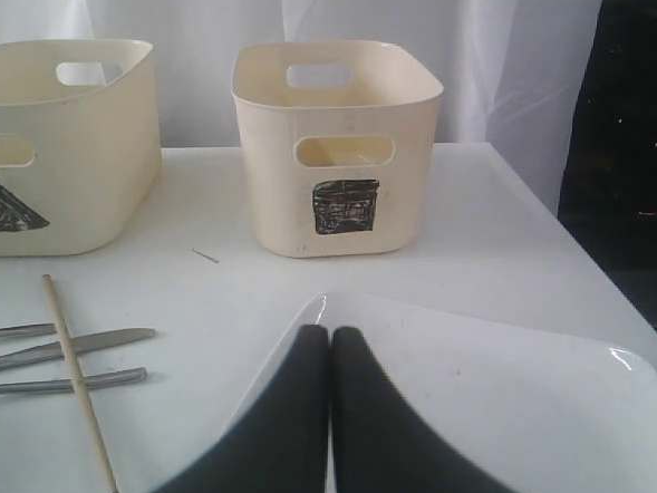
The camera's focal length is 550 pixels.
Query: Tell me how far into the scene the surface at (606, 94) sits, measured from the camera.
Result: The camera is 122.8 cm from the surface at (606, 94).
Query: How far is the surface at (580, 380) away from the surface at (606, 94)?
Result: I get 108.5 cm.
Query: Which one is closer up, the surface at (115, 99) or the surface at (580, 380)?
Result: The surface at (580, 380) is nearer the lens.
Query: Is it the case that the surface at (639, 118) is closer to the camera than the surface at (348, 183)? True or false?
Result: false
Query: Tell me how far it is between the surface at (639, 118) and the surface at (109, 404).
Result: 130.3 cm or so.
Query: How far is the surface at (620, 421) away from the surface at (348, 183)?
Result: Straight line: 23.0 cm.
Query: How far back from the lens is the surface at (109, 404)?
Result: Somewhere near 33.4 cm.
